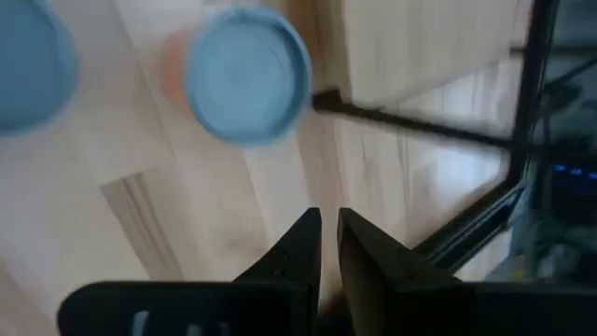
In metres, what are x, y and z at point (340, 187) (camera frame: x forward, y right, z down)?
(0.276, 0.034, 0.015)

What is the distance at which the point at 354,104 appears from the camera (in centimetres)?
19.1

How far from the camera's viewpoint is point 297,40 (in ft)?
0.454

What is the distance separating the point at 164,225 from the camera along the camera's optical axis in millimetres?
195

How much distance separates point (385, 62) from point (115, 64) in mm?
154

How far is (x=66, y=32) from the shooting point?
0.443 ft

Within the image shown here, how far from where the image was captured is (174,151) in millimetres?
182

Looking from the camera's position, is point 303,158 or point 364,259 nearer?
point 364,259

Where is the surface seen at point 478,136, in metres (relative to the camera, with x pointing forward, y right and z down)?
(0.155, 0.091, -0.017)

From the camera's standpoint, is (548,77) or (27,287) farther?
(548,77)

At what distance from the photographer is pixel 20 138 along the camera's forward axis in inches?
5.49

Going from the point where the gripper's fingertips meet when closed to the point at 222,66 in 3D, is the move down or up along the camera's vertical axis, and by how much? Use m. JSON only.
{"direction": "up", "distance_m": 0.061}

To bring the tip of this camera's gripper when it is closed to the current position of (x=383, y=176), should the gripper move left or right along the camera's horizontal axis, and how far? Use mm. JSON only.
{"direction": "right", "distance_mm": 73}

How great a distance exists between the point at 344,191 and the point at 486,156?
0.855ft

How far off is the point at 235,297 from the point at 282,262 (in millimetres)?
33

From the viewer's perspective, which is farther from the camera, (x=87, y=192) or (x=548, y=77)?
(x=548, y=77)

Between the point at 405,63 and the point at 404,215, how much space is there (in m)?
0.208

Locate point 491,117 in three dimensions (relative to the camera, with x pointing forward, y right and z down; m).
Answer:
(0.390, 0.246, -0.069)

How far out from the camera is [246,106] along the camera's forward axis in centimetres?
13.7

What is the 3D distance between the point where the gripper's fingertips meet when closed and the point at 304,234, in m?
0.029

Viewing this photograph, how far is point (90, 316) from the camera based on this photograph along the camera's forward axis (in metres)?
0.034

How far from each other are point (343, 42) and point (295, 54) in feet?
0.142

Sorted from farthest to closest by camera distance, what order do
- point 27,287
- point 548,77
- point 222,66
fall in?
point 548,77
point 27,287
point 222,66

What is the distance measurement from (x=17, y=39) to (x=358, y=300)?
168 mm

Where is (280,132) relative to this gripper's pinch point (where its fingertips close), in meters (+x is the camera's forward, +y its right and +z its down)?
(0.043, -0.022, -0.038)

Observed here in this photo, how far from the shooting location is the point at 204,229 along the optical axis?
0.213 m

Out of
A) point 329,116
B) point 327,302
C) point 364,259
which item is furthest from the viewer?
point 327,302
